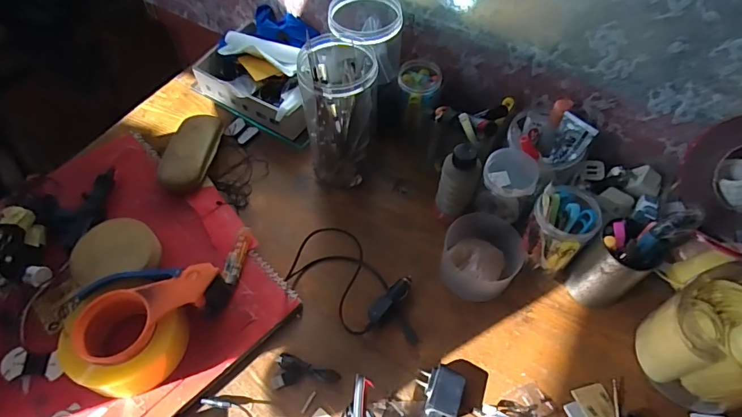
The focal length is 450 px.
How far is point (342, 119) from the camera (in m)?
0.580
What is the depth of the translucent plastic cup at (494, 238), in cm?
57.8
